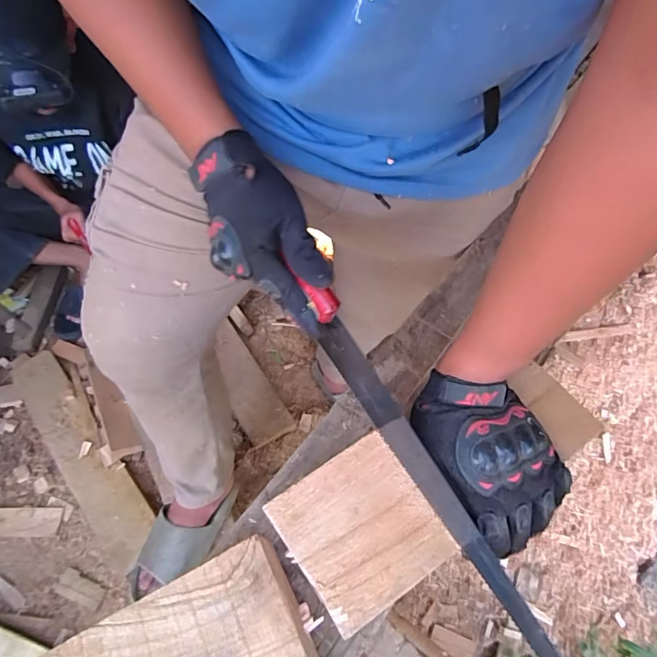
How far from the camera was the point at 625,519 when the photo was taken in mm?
1292

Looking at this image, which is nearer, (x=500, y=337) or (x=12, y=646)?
(x=500, y=337)

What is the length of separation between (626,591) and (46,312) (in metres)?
1.85

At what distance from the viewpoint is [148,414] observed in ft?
2.22

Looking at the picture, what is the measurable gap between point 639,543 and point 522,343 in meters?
1.39

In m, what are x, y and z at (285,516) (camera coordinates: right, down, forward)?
(-0.037, 0.158, 0.375)

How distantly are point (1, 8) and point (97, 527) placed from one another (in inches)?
39.39

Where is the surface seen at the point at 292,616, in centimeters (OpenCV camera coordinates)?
(-2.8, 22.1, 34.0)

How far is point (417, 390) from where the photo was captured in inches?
19.34

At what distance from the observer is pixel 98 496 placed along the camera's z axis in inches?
40.03

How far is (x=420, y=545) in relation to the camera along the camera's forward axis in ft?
1.19

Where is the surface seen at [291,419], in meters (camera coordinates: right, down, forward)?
(-0.096, 0.229, 1.116)

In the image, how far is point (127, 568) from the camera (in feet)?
3.09

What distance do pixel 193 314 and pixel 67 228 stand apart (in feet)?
2.44

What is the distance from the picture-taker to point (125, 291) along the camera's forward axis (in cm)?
49.5

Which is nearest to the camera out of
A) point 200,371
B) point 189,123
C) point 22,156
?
point 189,123

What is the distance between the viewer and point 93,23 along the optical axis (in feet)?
1.15

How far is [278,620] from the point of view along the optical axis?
0.34 meters

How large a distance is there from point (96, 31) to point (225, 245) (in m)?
0.19

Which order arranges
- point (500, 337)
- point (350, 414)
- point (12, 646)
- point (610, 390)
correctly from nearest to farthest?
point (500, 337) < point (350, 414) < point (12, 646) < point (610, 390)

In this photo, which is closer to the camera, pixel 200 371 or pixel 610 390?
pixel 200 371

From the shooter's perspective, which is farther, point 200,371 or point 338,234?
point 200,371

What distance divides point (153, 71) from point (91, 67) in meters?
0.86
